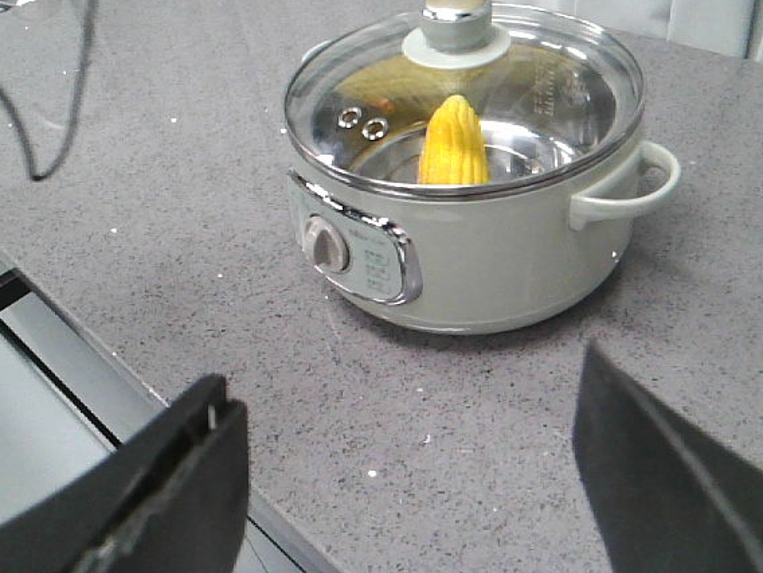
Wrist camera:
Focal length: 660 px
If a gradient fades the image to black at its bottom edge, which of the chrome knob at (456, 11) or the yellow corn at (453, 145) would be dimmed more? the yellow corn
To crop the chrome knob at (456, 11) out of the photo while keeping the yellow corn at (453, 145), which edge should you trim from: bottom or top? top
